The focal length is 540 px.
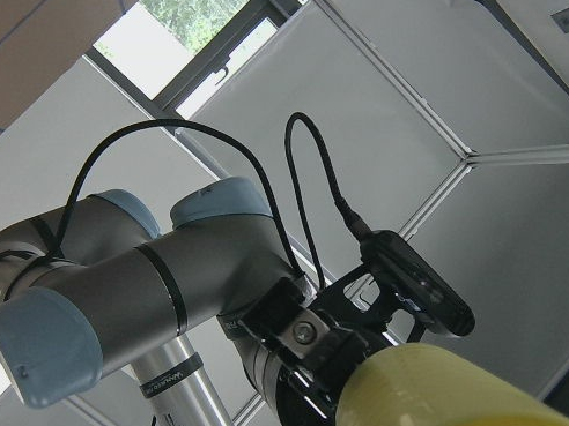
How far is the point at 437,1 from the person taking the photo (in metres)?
2.774

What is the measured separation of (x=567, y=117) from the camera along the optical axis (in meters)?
2.917

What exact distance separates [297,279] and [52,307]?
0.183 m

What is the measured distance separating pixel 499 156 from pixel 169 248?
45.25 inches

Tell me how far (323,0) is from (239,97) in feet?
3.920

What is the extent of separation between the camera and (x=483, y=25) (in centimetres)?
282.2

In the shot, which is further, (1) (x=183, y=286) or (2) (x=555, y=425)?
(1) (x=183, y=286)

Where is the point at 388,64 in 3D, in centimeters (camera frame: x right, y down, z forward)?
(28.3, -40.7, 146.0)

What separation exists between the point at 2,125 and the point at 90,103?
1241 mm

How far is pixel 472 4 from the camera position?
2.811 meters

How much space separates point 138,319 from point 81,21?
3.084 feet

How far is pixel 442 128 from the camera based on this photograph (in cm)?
149.7

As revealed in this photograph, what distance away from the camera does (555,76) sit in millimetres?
2899

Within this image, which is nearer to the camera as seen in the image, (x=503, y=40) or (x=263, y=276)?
(x=263, y=276)

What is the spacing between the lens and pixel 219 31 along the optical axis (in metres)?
2.751

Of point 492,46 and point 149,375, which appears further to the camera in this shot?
point 492,46

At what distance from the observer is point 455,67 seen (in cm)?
278.4

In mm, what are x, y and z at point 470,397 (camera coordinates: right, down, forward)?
(51, 51, 145)

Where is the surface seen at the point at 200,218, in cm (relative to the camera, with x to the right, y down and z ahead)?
(-7.0, 0.5, 45.6)

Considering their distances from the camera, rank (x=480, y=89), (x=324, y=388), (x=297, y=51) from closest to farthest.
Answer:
(x=324, y=388) → (x=297, y=51) → (x=480, y=89)

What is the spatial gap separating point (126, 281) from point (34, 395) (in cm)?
9.3

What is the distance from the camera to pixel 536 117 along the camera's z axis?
2875 mm

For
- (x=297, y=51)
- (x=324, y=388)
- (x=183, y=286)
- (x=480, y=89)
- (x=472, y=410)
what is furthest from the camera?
(x=480, y=89)
